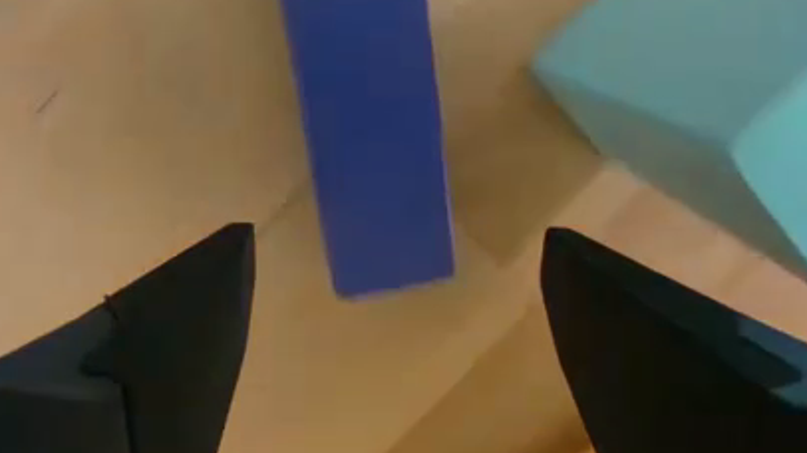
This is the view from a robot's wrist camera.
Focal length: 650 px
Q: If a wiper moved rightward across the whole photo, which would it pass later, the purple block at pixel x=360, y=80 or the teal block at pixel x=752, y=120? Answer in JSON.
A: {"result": "the teal block"}
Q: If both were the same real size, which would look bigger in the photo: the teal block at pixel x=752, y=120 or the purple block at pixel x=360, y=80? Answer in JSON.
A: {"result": "the teal block"}
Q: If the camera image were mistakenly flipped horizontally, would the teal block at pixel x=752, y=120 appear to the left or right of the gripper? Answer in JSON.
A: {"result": "left"}
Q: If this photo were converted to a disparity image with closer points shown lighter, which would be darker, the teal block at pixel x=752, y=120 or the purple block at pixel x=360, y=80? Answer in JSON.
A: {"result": "the purple block"}
